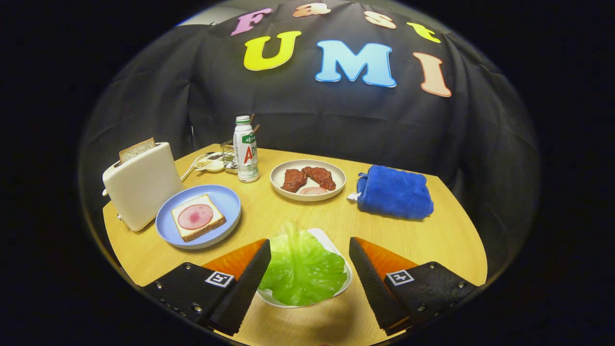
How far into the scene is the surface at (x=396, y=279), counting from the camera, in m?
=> I'd estimate 0.060 meters.
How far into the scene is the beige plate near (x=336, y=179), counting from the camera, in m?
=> I'd estimate 0.463 meters.
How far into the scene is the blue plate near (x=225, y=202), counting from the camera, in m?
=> I'd estimate 0.324 meters.
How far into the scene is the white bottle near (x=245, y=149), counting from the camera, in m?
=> I'd estimate 0.389 meters.
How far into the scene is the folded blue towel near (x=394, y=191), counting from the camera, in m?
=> I'd estimate 0.329 meters.
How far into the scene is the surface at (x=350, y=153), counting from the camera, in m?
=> I'd estimate 0.696 meters.
